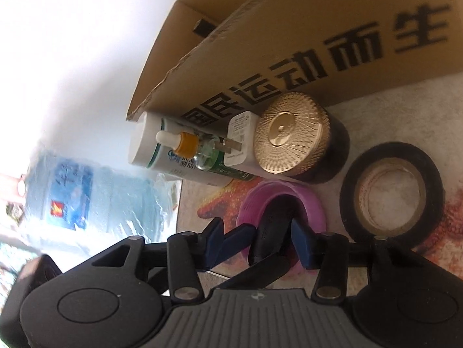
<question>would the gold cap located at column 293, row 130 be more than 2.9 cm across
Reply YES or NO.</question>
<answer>YES</answer>
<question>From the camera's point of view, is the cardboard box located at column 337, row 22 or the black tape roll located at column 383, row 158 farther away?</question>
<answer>The black tape roll</answer>
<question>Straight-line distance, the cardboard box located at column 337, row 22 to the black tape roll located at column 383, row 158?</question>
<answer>~7.8 cm</answer>
